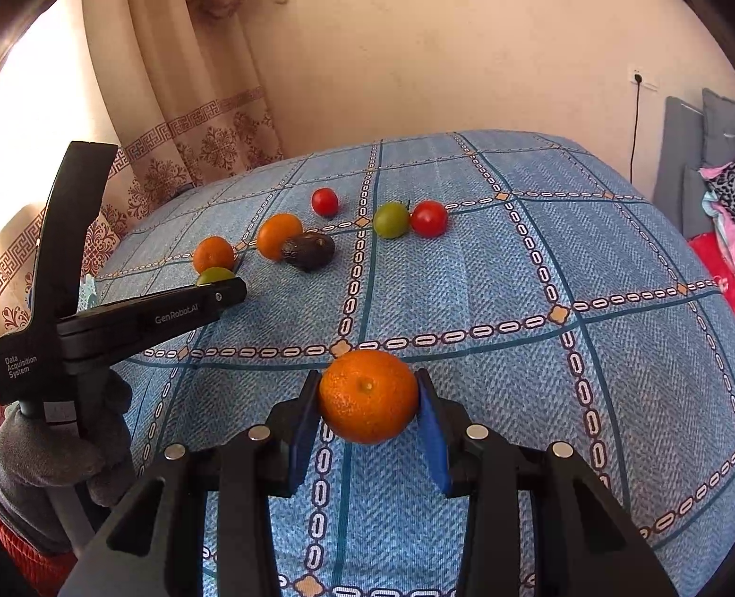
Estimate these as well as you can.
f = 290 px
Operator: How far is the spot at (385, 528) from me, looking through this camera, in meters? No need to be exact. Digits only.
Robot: 0.09
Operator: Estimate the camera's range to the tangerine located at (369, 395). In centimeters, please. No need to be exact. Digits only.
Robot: 9
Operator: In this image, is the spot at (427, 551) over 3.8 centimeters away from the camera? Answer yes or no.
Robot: yes
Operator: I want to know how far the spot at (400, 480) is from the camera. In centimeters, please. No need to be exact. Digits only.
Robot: 11
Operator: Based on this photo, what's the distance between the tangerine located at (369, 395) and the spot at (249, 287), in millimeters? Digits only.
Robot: 164
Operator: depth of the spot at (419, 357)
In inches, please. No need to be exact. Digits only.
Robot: 6
